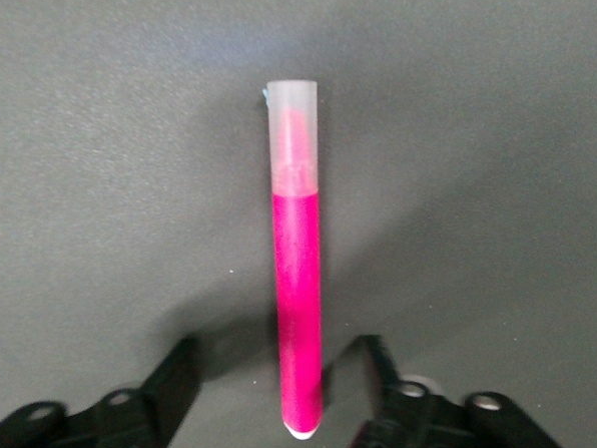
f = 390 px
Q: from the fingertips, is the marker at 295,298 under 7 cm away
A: Yes
